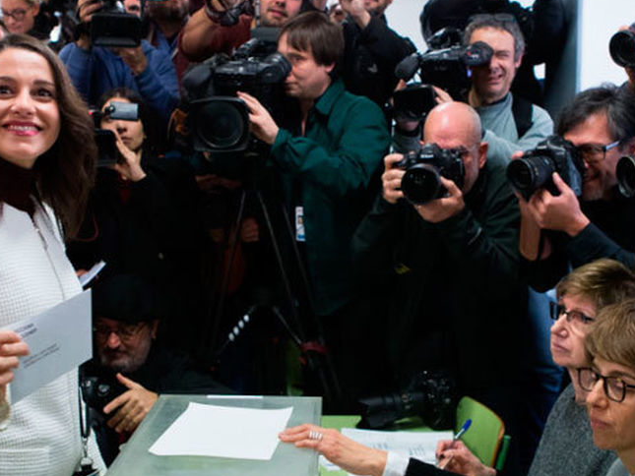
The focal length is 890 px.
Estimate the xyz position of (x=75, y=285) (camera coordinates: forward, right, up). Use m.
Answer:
(1.68, -0.46, -0.09)

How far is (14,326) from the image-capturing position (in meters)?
1.36

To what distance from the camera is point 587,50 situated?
10.5 ft

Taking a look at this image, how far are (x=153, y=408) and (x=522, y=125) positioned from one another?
72.8 inches

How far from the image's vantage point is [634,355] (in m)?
1.40

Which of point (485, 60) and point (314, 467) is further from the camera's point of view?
point (485, 60)

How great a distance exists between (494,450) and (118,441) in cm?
96

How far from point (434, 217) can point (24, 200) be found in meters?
1.01

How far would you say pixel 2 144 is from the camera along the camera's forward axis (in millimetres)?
1581

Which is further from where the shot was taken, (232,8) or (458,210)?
(232,8)

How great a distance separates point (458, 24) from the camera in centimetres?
318

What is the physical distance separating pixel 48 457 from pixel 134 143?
1198 millimetres

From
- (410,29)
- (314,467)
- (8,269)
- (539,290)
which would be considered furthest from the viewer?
(410,29)

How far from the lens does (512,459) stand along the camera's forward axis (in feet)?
6.41

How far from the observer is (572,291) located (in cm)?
173

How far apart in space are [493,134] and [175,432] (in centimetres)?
160

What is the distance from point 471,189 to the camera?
95.7 inches

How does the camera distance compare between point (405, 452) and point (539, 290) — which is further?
point (539, 290)

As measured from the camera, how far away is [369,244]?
245 cm

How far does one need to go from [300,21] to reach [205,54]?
1.74ft

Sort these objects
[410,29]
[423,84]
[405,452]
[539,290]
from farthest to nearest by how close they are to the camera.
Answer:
[410,29]
[423,84]
[539,290]
[405,452]

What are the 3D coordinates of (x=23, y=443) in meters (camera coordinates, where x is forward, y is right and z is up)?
(1.50, -0.50, -0.35)

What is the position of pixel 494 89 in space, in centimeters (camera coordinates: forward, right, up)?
(278, 55, 46)
